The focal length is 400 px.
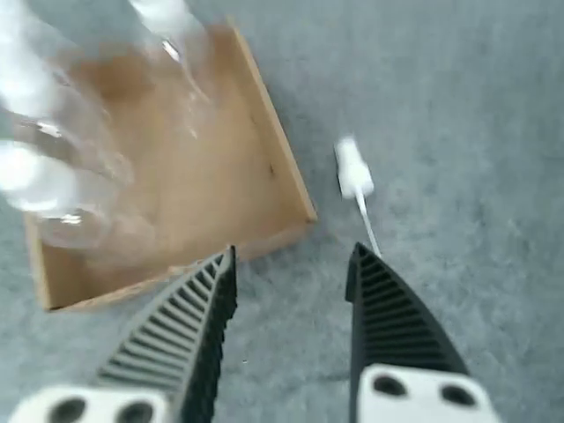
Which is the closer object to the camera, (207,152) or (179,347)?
(179,347)

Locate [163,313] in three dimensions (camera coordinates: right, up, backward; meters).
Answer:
(-0.030, -0.025, -0.101)

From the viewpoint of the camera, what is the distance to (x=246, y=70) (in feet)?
0.98

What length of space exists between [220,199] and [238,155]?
0.04 meters

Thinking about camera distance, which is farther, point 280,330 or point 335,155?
point 335,155

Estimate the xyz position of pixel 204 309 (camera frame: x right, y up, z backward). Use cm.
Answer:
(-2.0, -2.5, -10.3)

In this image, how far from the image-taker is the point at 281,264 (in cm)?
29.0

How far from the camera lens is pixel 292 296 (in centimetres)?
27.8

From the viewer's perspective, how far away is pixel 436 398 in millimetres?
72

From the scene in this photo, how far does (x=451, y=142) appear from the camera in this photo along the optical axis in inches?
13.37

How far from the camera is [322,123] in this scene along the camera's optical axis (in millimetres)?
340

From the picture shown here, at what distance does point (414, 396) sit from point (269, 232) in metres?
0.22

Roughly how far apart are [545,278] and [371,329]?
0.869ft

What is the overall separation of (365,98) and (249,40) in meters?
0.12

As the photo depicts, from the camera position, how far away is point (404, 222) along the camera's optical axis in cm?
30.3

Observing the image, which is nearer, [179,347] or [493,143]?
[179,347]

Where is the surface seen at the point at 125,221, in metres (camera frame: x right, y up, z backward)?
(-0.117, -0.006, -0.302)

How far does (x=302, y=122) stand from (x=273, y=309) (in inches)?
6.39

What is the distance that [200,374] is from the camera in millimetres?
88

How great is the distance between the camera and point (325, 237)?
29.6 centimetres

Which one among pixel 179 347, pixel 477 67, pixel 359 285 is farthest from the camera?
pixel 477 67

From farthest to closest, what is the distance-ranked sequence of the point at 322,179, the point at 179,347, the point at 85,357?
1. the point at 322,179
2. the point at 85,357
3. the point at 179,347

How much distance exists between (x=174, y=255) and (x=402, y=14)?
12.87 inches
